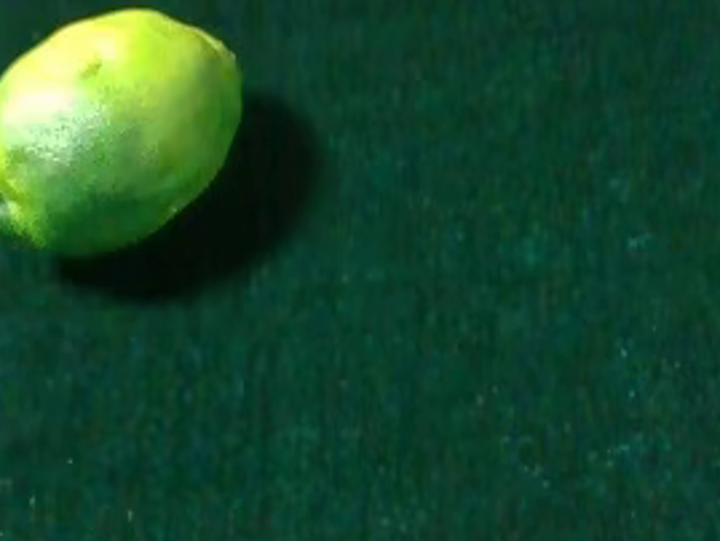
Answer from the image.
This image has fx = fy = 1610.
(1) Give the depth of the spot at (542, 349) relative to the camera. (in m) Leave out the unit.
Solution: 0.463
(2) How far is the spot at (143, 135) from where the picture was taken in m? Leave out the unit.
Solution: 0.461
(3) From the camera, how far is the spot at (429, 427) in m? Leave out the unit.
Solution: 0.456
